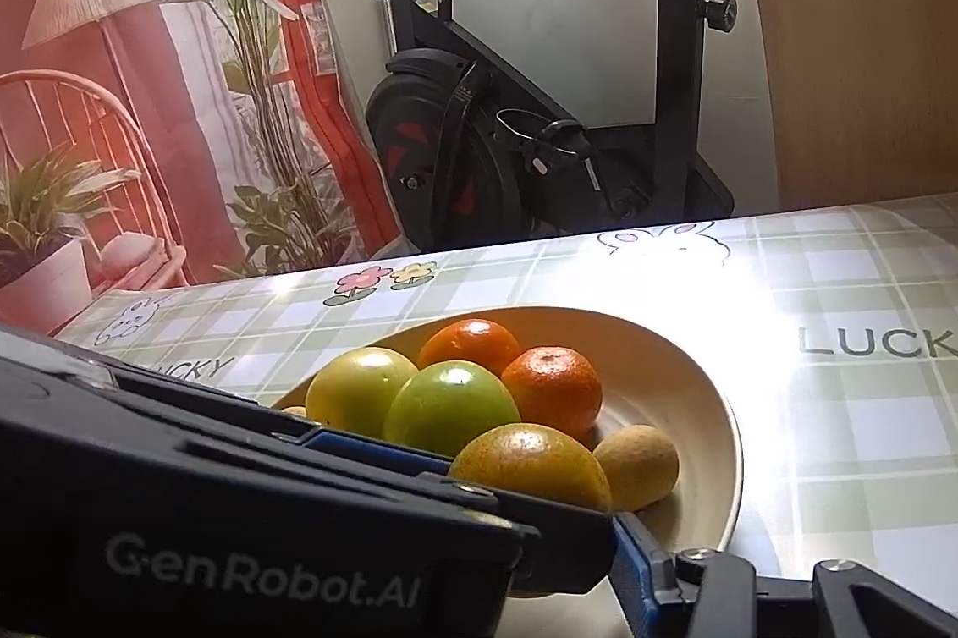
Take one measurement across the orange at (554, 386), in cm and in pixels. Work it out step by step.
Actual size ≈ 3.5 cm
Edges: (503, 370), (601, 402)
Size in the image = √((601 − 503)² + (402 − 370)²) = 103 px
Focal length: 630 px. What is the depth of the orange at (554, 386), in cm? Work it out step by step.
Distance = focal length × actual size / size in the image = 630 × 3.5 / 103 = 21.4 cm
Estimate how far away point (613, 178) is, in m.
0.932
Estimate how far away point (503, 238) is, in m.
1.204
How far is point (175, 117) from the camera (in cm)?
72.8
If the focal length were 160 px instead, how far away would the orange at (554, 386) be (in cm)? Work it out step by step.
Distance = focal length × actual size / size in the image = 160 × 3.5 / 103 = 5.4 cm
